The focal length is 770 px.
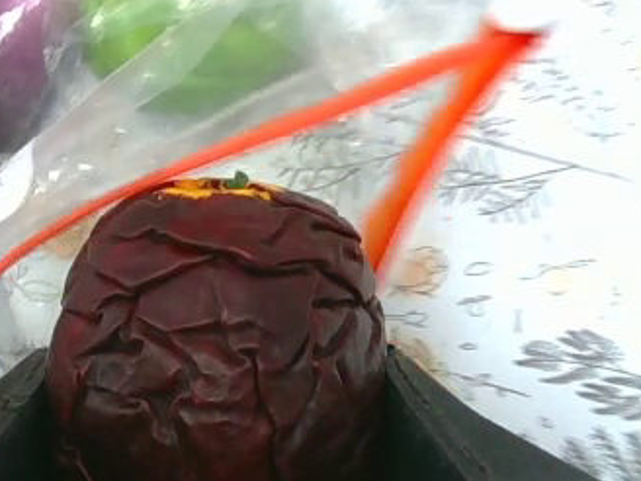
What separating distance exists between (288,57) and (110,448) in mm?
172

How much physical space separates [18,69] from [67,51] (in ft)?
0.077

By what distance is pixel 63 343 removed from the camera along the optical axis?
4.68 inches

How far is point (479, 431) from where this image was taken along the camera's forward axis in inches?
4.10

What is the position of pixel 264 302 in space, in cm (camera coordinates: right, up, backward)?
(-0.9, -1.0, -11.8)

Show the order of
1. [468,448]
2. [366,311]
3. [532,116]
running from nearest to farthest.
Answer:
[468,448] < [366,311] < [532,116]

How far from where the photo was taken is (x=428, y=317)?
0.914ft

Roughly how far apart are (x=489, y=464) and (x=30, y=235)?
169 millimetres

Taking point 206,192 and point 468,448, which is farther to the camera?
point 206,192

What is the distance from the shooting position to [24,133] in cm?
27.9

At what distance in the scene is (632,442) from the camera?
0.263 m

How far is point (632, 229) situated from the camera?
10.42 inches

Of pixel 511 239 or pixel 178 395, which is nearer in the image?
pixel 178 395

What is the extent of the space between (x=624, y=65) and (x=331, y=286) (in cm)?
18.3

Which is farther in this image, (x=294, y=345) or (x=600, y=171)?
(x=600, y=171)

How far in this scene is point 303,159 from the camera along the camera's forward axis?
0.953 ft

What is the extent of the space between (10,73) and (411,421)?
213mm

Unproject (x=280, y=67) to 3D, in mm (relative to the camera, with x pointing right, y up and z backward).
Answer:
(-14, 57, -256)

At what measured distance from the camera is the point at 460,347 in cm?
27.6

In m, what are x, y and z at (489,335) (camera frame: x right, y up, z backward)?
(0.058, -0.033, -0.274)

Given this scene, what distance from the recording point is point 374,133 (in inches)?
11.20

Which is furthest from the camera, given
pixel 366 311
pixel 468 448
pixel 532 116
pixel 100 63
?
pixel 532 116

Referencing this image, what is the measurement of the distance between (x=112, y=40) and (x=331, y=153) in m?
0.089
